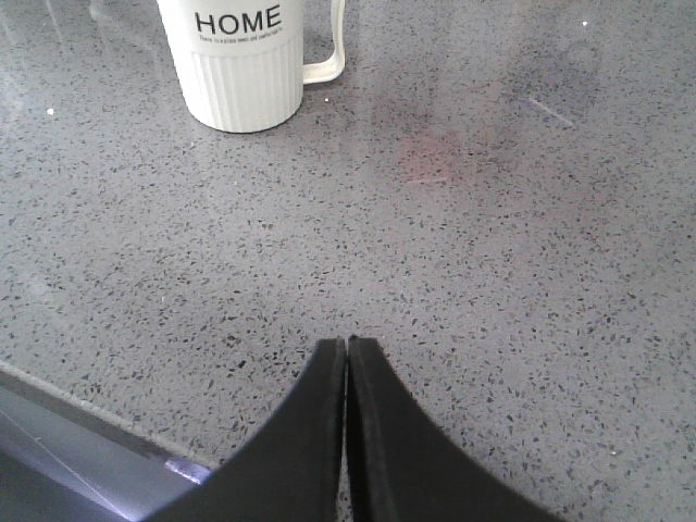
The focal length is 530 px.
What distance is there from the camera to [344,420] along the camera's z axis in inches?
3.71

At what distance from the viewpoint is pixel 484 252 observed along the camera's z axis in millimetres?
279

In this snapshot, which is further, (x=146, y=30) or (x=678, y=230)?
(x=146, y=30)

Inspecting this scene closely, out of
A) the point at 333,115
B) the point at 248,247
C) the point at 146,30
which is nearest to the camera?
the point at 248,247

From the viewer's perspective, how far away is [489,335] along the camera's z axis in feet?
0.810

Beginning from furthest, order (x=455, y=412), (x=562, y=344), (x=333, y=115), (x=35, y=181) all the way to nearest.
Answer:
(x=333, y=115) > (x=35, y=181) > (x=562, y=344) > (x=455, y=412)

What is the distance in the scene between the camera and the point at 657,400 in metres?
0.229

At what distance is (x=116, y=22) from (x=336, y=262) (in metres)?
0.266

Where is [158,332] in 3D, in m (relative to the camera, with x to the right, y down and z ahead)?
(-0.084, 0.038, 0.243)

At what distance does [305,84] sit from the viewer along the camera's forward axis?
0.362 metres

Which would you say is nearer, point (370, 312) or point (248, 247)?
point (370, 312)

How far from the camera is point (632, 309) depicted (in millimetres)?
259

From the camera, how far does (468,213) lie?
0.296m

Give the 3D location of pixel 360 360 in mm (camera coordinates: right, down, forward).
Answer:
(3, 21, 101)

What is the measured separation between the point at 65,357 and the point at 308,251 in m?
0.120

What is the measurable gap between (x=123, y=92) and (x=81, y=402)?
20.9 centimetres

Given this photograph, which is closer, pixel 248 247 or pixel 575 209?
pixel 248 247

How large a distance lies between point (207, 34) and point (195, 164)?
7.2 centimetres

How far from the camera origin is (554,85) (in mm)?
377

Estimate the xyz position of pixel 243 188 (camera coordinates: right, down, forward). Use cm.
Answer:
(-5.7, -3.4, 30.2)

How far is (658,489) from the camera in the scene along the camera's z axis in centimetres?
20.7

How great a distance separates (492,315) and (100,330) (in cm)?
18.0

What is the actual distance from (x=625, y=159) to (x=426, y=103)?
127 mm
